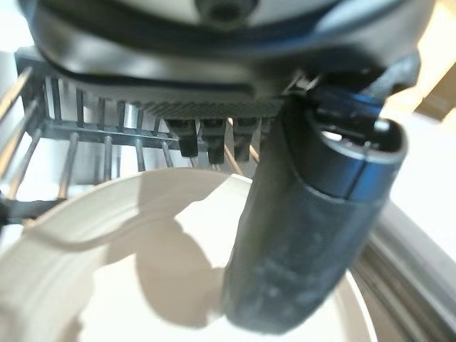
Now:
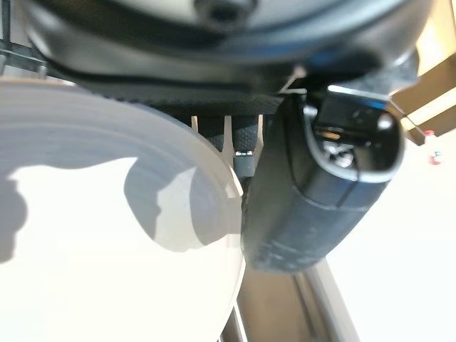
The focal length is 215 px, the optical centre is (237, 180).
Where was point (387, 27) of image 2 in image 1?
on the gripper
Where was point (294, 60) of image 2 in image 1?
on the gripper
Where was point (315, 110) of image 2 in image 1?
moved
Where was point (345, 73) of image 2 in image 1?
on the gripper
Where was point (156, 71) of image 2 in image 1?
on the gripper
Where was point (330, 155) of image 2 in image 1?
on the gripper
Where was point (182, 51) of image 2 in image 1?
on the gripper
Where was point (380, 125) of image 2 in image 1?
on the gripper
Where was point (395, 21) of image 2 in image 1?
on the gripper
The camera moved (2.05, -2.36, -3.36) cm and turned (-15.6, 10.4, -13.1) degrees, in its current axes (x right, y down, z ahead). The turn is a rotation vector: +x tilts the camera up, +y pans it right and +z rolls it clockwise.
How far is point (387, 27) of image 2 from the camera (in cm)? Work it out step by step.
In image 1: it moves with the camera, so can't triangulate
Estimated depth: about 3.8 cm
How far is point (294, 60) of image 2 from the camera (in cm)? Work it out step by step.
In image 1: it moves with the camera, so can't triangulate
Estimated depth: about 4.7 cm
